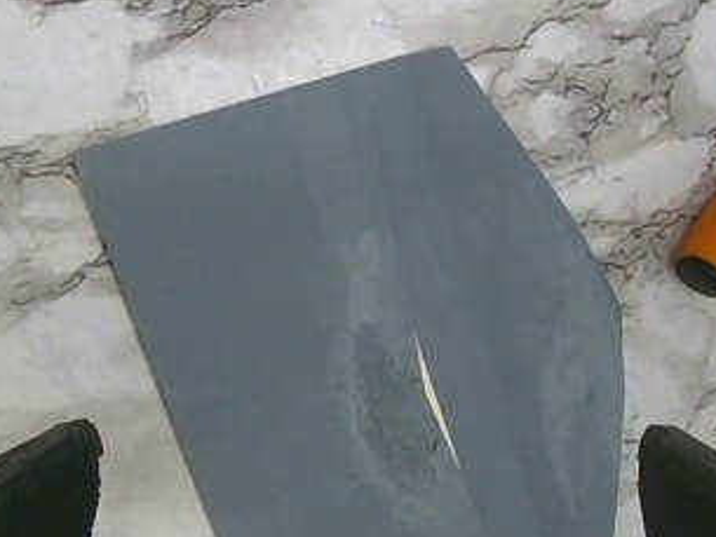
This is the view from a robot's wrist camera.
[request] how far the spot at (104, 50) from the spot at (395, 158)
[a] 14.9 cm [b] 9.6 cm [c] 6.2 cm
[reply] b
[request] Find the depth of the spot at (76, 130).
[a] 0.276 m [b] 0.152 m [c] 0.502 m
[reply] a
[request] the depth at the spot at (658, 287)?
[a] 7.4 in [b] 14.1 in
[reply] b
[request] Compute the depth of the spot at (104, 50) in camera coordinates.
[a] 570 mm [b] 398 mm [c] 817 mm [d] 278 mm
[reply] d
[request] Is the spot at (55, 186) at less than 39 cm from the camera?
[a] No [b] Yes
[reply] b
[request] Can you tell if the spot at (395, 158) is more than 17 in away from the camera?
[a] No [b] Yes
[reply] a
